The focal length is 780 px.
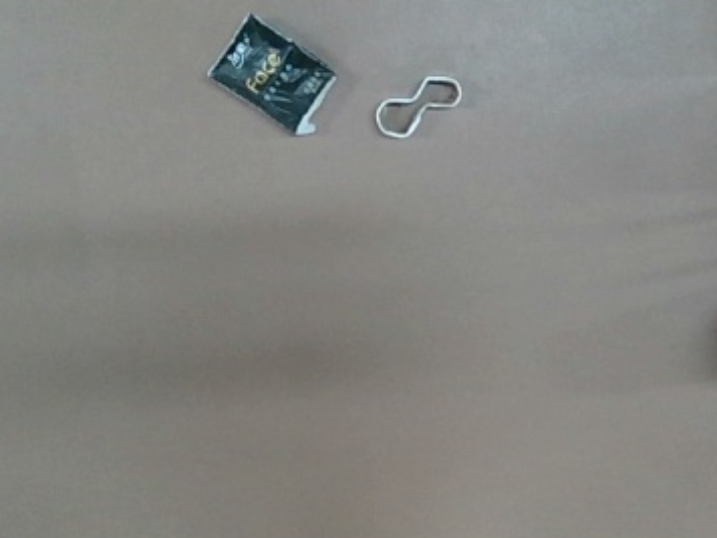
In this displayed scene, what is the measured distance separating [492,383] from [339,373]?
0.126 metres

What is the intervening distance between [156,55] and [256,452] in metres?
0.326

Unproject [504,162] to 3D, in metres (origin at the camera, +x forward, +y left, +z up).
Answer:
(0.595, -0.112, 0.081)

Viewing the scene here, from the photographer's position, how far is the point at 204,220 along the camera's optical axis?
622 mm

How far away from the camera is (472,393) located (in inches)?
25.01

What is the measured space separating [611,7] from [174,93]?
329mm

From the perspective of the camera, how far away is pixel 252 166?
2.002 ft

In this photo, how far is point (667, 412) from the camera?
0.625 metres

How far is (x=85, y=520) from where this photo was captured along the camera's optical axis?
686mm

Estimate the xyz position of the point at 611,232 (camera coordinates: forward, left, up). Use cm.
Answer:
(59.9, -19.7, 2.8)

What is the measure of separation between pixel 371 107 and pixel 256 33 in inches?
3.84

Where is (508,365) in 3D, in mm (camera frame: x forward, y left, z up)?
(628, -123, -79)

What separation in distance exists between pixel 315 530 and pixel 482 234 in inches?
11.63

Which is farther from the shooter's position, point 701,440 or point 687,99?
point 701,440

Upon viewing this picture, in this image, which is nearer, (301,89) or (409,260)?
(301,89)

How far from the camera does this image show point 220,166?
612mm

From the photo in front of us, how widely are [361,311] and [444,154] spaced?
0.459 ft

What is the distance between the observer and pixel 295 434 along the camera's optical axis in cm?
65.4

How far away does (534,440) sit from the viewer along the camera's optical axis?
25.16 inches

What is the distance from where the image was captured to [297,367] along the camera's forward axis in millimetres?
641

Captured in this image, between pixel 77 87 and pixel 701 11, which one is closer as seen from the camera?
pixel 701 11
